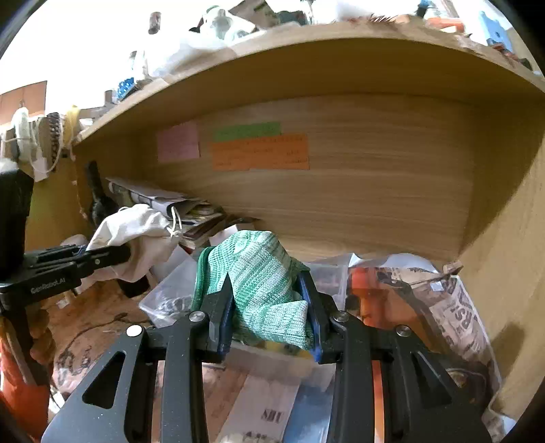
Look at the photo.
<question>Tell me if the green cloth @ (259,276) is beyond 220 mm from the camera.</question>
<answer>no</answer>
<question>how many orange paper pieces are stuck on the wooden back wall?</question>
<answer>There is one.</answer>
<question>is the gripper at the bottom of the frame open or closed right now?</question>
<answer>Closed on something</answer>
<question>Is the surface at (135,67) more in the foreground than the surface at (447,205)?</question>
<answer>yes</answer>
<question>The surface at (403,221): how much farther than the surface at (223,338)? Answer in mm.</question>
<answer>250</answer>
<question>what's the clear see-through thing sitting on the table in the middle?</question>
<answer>A clear plastic bin</answer>
